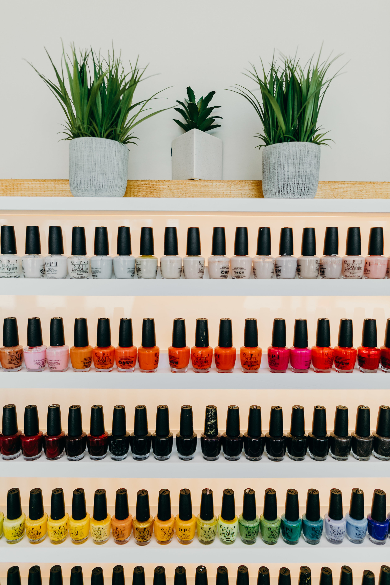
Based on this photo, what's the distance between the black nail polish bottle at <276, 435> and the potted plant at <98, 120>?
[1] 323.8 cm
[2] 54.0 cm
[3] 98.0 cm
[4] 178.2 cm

2

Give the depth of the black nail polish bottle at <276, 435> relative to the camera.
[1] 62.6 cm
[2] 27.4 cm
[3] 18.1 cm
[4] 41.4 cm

1

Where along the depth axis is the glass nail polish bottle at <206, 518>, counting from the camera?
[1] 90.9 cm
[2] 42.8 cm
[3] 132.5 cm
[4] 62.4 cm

4

